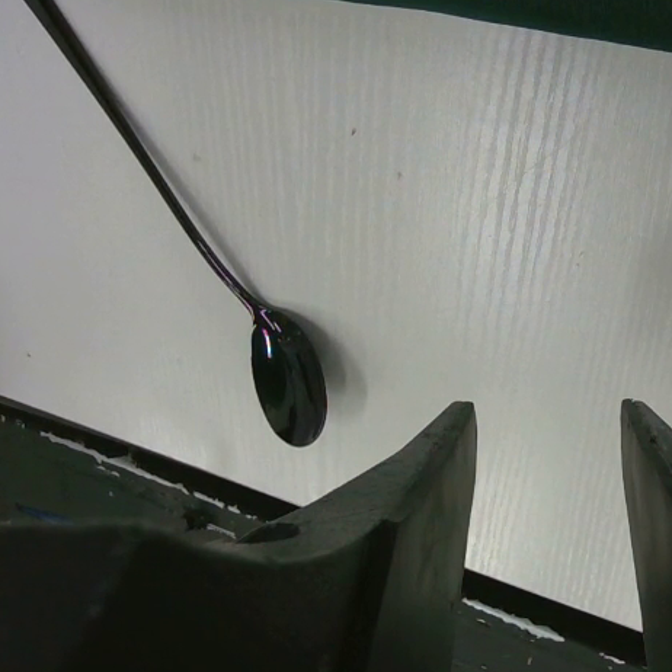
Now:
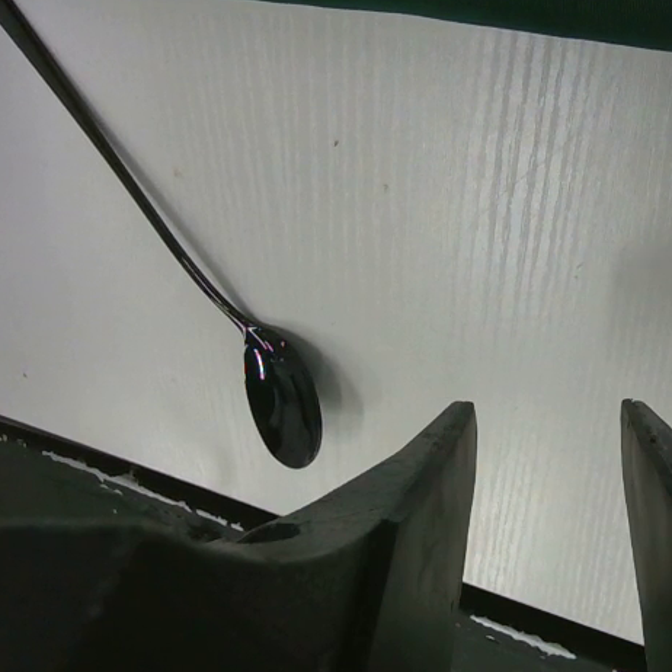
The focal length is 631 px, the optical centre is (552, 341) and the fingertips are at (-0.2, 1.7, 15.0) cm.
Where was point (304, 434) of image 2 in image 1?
[308, 411]
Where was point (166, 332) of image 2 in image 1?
[174, 314]
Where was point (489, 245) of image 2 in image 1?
[496, 232]
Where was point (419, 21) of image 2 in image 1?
[440, 17]
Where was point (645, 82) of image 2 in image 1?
[648, 81]
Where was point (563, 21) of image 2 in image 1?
[576, 21]
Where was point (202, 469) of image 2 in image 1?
[202, 450]
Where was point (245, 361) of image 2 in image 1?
[252, 341]
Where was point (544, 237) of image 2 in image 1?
[549, 226]
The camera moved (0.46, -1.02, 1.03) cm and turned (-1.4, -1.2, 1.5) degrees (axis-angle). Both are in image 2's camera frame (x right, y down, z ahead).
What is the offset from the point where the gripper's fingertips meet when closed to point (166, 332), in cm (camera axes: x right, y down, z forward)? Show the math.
In image 1: (174, 314)
Lens distortion: small
With the camera's turn undone = (174, 314) rotated by (1.4, 1.2, -1.5) degrees = (191, 309)
Disparity in x = 191 - 166 = 25 px
Pixels from centre = 191 - 552 = -361 px
Depth = (focal length * move right - pixels from centre * move ahead) / disparity = (631 * 0.46 - (-361) * 1.03) / 25 = (290.26 - (-371.83)) / 25 = 662.09 / 25 = 26.5 cm
Right of the camera: about -16.4 cm
Down from the camera: about -0.4 cm
From the fingertips = (right, down, depth) - fingertips = (-16.4, -0.4, 26.5) - (-0.2, 1.7, 15.0) = (-16.2, -2.1, 11.5) cm
Between the fingers? no
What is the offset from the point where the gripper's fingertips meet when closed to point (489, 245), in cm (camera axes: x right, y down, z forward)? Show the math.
In image 1: (496, 232)
Lens distortion: small
With the camera's turn undone = (496, 232) rotated by (1.4, 1.2, -1.5) degrees = (506, 218)
Disparity in y = 218 - 245 = -27 px
Pixels from centre = 218 - 341 = -123 px
Depth = (focal length * move down - pixels from centre * move ahead) / disparity = (631 * (-1.02) - (-123) * 1.03) / (-27) = (-643.62 - (-126.69)) / (-27) = -516.93 / (-27) = 19.1 cm
Right of the camera = (x - centre x) * depth / focal length = (489 - 552) * 19.1 / 631 = -1.9 cm
Down from the camera = (y - centre y) * depth / focal length = (245 - 341) * 19.1 / 631 = -2.9 cm
From the fingertips = (right, down, depth) - fingertips = (-1.9, -2.9, 19.1) - (-0.2, 1.7, 15.0) = (-1.7, -4.6, 4.1) cm
Between the fingers? no
